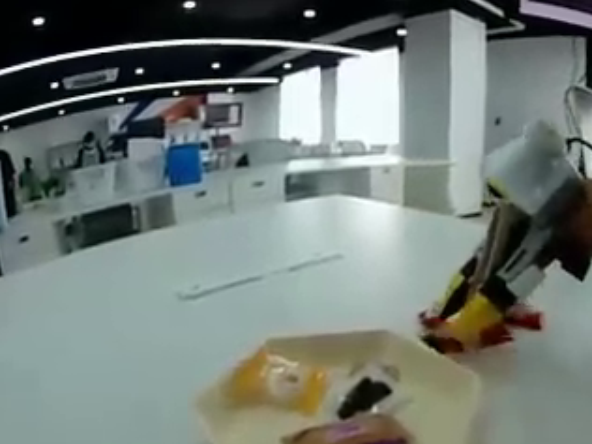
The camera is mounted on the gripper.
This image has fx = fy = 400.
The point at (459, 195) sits 4.525m from the camera.
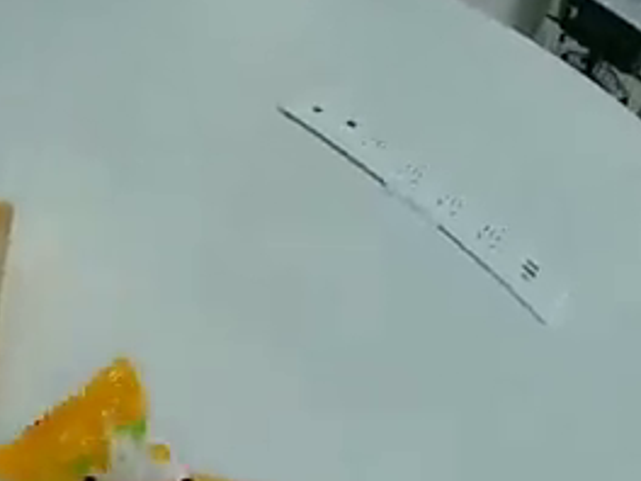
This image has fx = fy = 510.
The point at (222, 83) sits 0.463m from the camera.
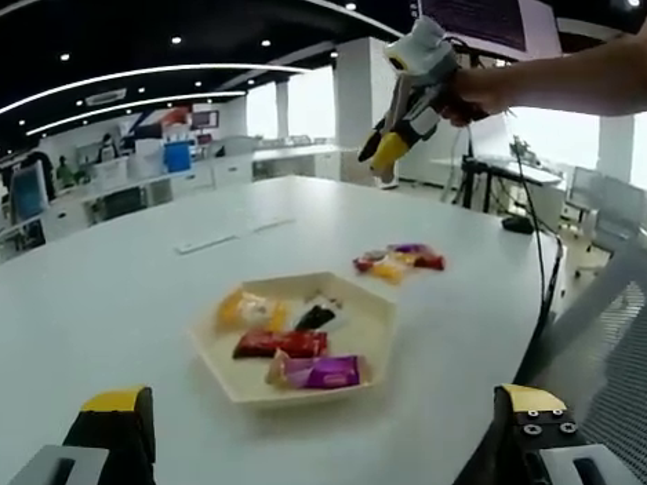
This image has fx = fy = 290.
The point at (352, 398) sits 0.227m from the camera.
